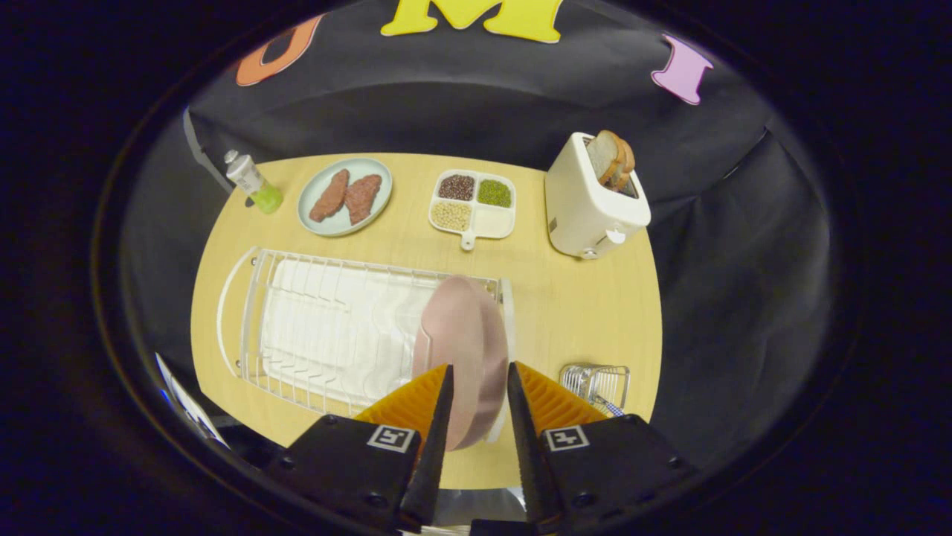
Could you tell me whether the white divided tray would fit into a gap 10 centimetres wide? Reply YES or NO.
Answer:
NO.
Using depth, how far is the white divided tray near (473, 205) from the table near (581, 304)? Round it.
Answer:
30 centimetres.
Depth-wise, which is further back, the white toaster or the table?
Answer:
The table.
What's the 3D distance the white toaster near (592, 201) to the pale blue dish near (345, 197)? Round it.
Answer:
46 centimetres.
